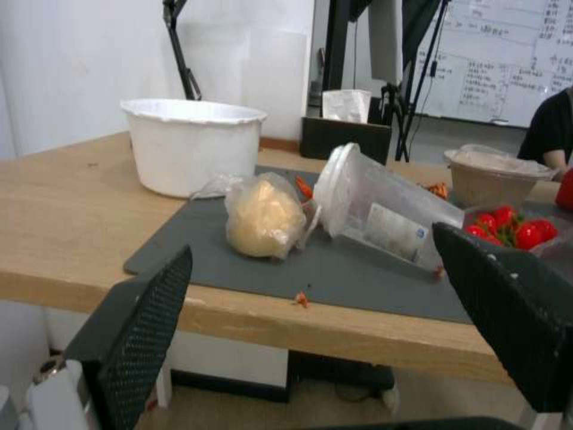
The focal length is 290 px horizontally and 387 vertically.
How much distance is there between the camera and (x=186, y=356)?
1107 mm

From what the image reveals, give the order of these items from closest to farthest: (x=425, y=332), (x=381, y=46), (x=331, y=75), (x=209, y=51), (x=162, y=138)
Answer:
(x=425, y=332) < (x=162, y=138) < (x=209, y=51) < (x=331, y=75) < (x=381, y=46)

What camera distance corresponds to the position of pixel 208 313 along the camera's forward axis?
9.67 inches

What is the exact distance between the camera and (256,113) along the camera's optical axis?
54.2cm

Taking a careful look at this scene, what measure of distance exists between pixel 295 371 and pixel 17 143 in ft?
3.818

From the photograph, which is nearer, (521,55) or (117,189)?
(117,189)

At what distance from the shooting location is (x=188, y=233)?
0.345 metres

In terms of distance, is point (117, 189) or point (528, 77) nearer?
point (117, 189)

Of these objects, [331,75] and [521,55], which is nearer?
[331,75]

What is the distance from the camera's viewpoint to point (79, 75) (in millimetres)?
860

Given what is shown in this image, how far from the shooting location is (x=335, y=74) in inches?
36.85

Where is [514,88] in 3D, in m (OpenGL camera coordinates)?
(1.766, 0.765, -2.232)

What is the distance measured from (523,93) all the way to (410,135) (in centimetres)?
85.6

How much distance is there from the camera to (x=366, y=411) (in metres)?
1.141

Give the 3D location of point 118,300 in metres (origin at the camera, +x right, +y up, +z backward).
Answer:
(-0.049, -0.018, -0.084)

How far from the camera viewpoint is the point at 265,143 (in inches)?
32.10

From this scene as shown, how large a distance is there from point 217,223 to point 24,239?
0.201m

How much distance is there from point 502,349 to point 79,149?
74.3 centimetres

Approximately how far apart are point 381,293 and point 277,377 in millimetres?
919

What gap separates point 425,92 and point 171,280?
256.6 centimetres

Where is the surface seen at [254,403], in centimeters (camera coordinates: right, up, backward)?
(-12.2, -52.5, -110.8)

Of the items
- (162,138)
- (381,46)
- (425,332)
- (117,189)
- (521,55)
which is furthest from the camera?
(521,55)

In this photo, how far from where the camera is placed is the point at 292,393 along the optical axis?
3.821 ft
